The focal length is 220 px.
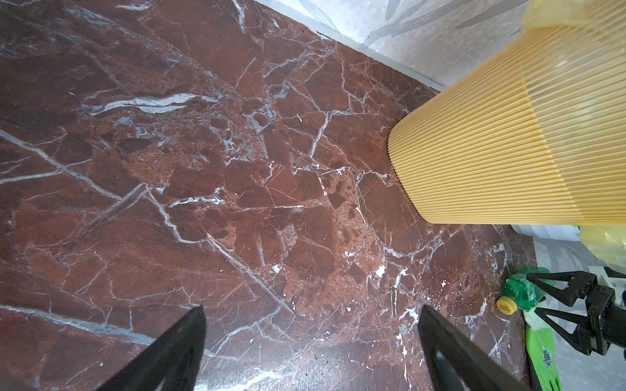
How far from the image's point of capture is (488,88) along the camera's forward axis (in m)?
0.253

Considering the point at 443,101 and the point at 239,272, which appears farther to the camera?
the point at 443,101

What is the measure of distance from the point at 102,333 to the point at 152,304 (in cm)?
4.0

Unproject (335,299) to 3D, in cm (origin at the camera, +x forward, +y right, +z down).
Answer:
(30.9, 3.3, 13.7)

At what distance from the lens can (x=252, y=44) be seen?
1.026 ft

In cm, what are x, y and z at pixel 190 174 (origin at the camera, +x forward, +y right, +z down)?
(25.2, -13.9, -2.2)

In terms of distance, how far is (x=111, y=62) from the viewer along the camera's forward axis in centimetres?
23.4

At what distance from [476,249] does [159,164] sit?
59.4 cm

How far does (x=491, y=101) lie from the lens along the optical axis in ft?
0.817

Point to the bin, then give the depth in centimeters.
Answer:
(491, 152), 26.4 centimeters

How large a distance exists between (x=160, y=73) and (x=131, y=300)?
0.231m

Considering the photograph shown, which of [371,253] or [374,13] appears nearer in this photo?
[371,253]

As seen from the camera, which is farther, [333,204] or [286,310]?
[333,204]

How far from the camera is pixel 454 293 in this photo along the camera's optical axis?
0.423m

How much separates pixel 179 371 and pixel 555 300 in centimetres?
85.7

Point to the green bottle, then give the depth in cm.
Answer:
[520, 292], 46.8 cm

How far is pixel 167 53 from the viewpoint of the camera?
26.1 cm

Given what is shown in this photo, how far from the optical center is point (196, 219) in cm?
24.7

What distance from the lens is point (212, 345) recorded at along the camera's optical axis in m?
0.235
